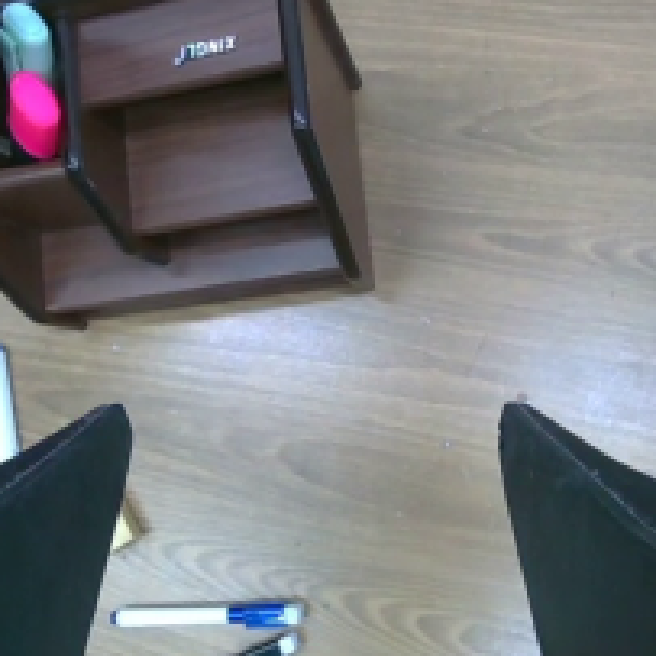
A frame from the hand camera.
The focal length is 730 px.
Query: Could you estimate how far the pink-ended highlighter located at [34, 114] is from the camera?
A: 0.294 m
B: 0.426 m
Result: A
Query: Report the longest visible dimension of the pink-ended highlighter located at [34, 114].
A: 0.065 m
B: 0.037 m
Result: B
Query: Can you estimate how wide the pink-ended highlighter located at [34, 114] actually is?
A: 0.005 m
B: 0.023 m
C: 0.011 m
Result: B
